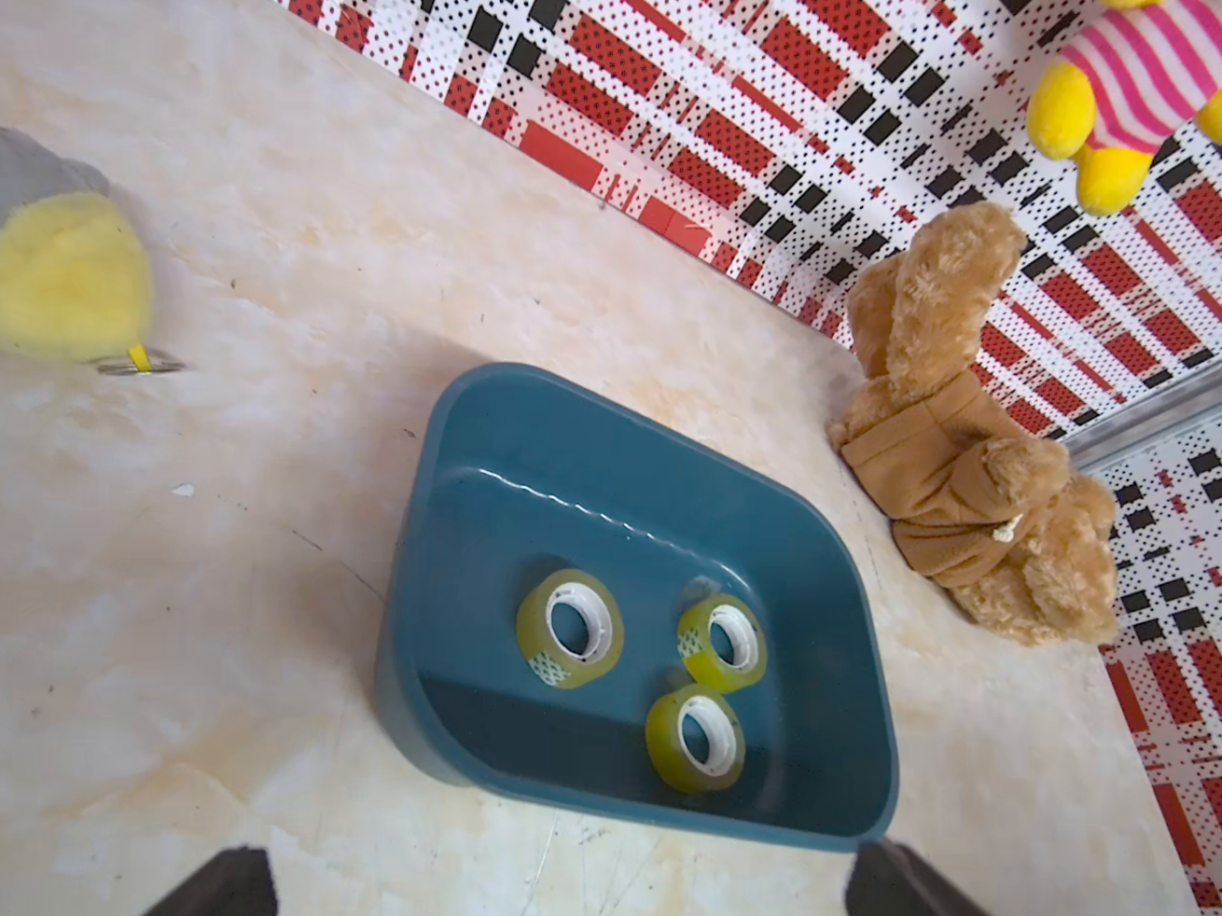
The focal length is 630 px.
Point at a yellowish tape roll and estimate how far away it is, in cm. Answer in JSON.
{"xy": [564, 667], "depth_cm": 27.3}
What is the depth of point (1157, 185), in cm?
51.0
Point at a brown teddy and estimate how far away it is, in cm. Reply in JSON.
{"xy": [1000, 520], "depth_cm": 43.3}
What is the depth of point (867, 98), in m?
0.469
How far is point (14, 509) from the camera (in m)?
0.210
